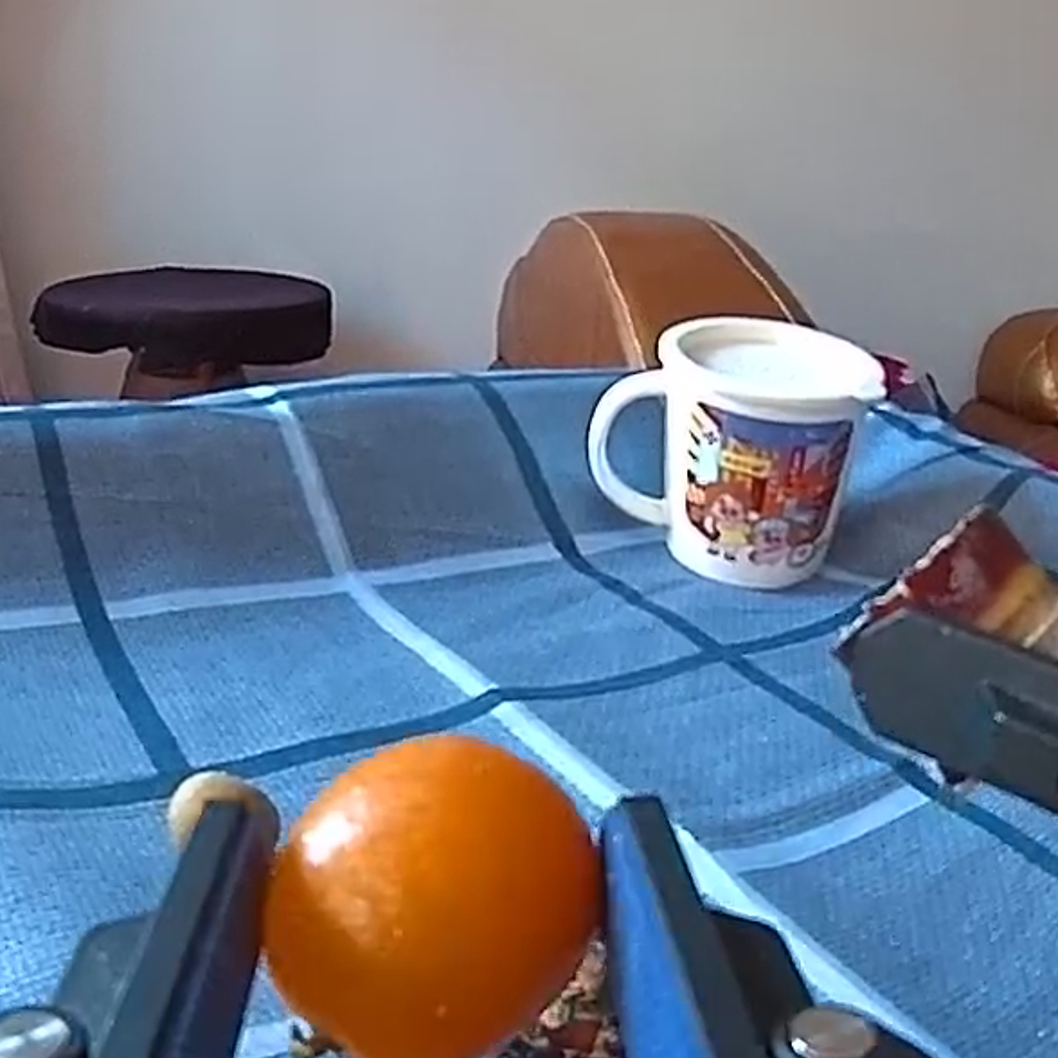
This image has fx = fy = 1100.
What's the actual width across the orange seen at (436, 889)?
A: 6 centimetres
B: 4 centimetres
B

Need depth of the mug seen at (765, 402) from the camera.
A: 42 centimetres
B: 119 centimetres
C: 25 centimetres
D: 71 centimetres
A

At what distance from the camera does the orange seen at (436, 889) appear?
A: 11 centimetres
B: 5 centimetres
A

